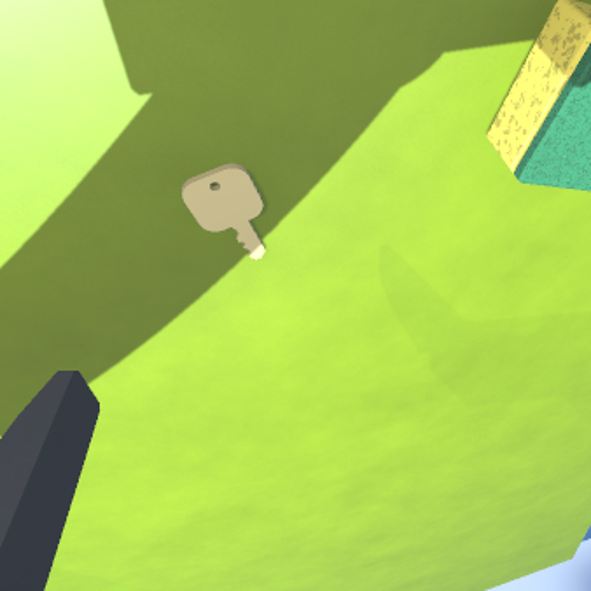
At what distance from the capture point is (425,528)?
61.1 centimetres

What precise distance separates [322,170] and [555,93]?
0.09 meters

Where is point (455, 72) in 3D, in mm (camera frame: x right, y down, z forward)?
(60, -82, 206)

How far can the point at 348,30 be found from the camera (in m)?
0.19

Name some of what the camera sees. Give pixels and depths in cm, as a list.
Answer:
- key (226,203): 22.7 cm

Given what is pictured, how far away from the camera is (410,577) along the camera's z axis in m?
0.76

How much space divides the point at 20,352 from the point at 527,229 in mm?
246

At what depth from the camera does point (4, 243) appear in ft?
0.74

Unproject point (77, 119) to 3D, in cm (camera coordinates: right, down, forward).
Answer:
(-6.8, -5.6, 19.5)

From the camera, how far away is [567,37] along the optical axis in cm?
18.6

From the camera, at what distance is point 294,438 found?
38.8 cm

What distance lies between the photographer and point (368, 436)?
411 millimetres

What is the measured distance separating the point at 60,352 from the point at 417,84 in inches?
7.69

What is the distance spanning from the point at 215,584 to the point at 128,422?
330 mm

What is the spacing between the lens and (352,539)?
1.892 feet
